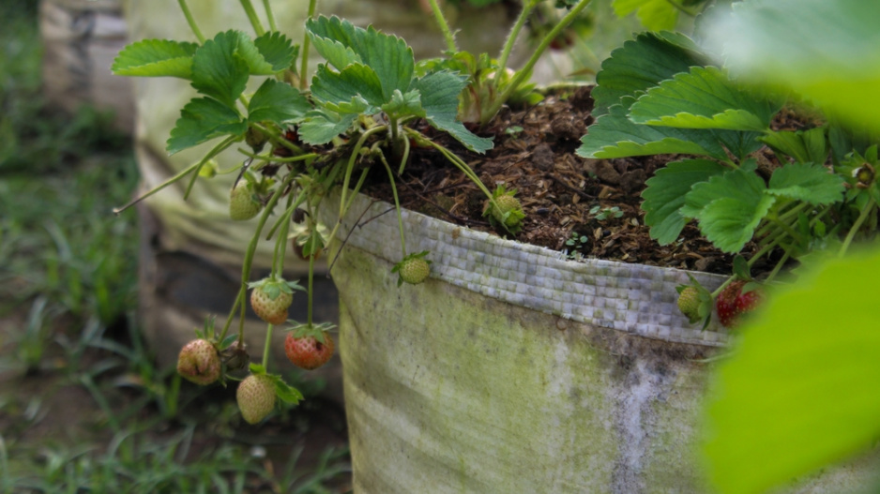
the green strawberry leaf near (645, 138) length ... 75 mm
